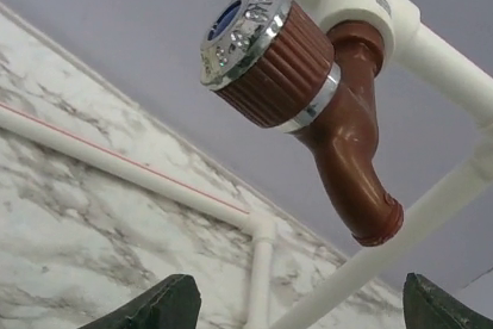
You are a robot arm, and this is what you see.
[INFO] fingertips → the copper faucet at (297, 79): 6.4 cm.
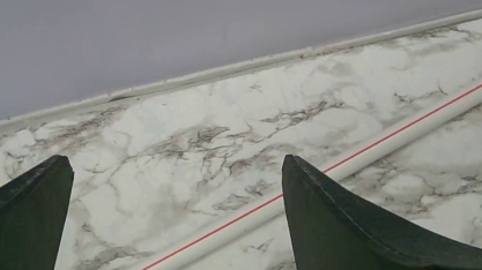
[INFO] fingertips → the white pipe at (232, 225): 35.3 cm.
